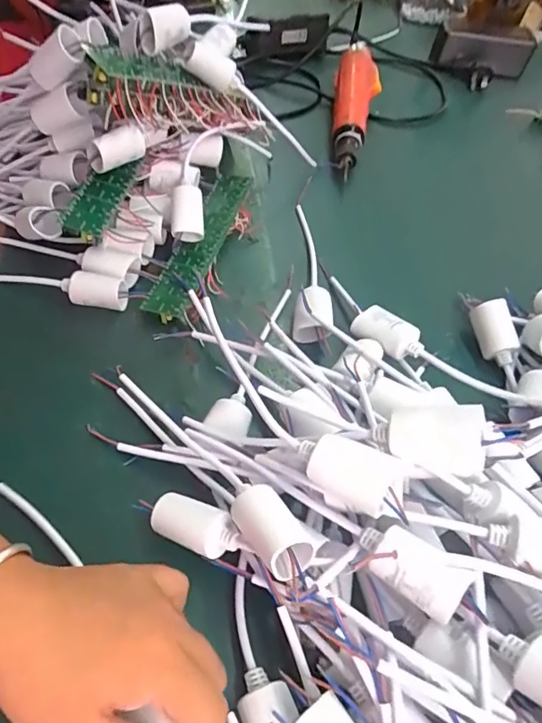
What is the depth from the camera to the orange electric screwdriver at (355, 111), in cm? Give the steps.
Opposite edges: (368, 48), (334, 167)
True size across the line of sight ≈ 15.5 cm
Size in pixels = √((368 − 334)² + (167 − 48)²) = 124 px
Focal length ≈ 510 px
Distance from the camera = focal length × true size / size in pixels = 510 × 15.5 / 124 = 63.8 cm
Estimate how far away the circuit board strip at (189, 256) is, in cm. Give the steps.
Opposite edges: (242, 176), (158, 316)
True size across the line of sight ≈ 15.6 cm
Size in pixels = √((242 − 158)² + (316 − 176)²) = 163 px
Distance from the camera = focal length × true size / size in pixels = 510 × 15.6 / 163 = 48.8 cm
